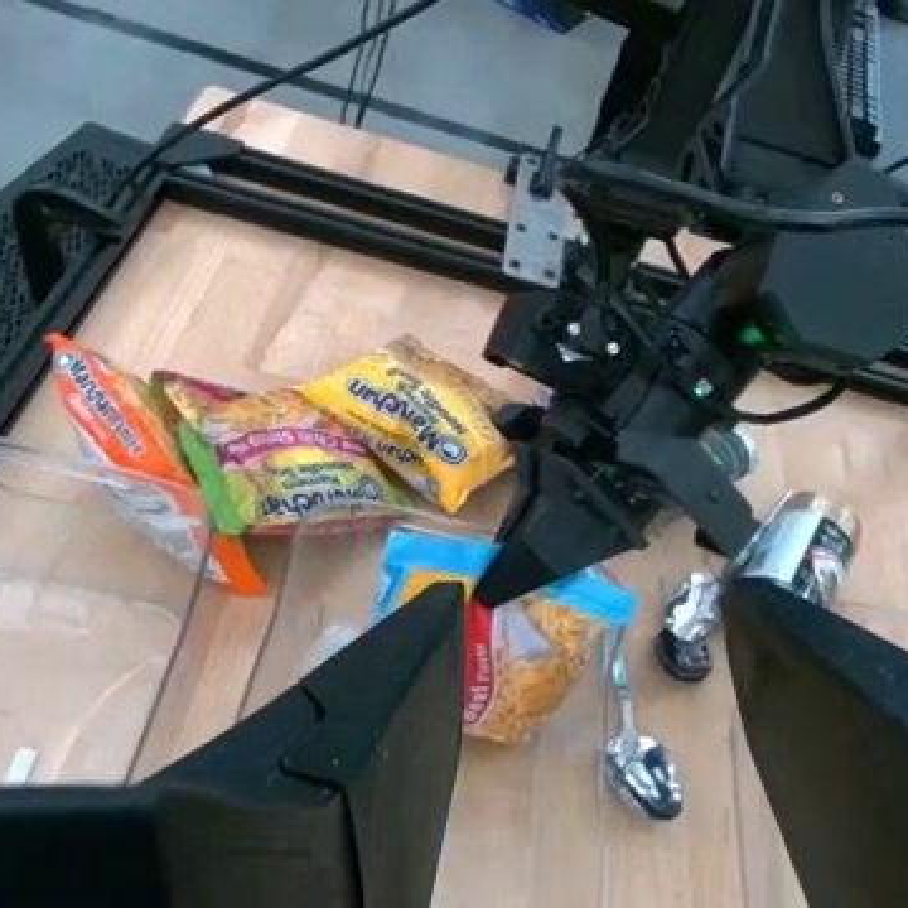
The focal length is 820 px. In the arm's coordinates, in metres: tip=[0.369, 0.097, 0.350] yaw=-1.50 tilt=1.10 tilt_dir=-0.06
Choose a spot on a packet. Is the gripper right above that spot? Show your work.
Packet: pixel (399, 394)
Where the gripper would land: below the image
Gap right in the image ~ -0.016 m
Gap up in the image ~ 0.320 m
Image right, in the arm's axes = (cos(yaw), sin(yaw)) = (cos(-1.50), sin(-1.50)) = (0.071, -0.997)
Image up, in the arm's axes = (-sin(yaw), cos(yaw)) = (0.997, 0.071)
Move = gap right * image right + gap up * image up = -0.016 * (0.071, -0.997) + 0.320 * (0.997, 0.071) = (0.318, 0.039) m
Goal = tip + move = (0.369, 0.097) + (0.318, 0.039) = (0.687, 0.136) m
Distance to move = sqrt(0.318**2 + 0.039**2) = 0.320 m
Lined up (within 0.02 m)? 0.320 >= 0.02, so no
